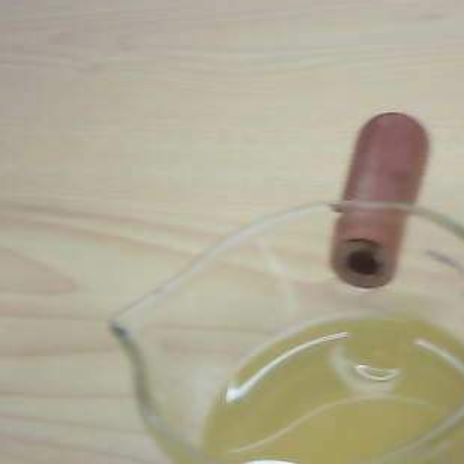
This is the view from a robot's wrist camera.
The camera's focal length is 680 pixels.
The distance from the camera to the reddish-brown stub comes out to 0.14 m.
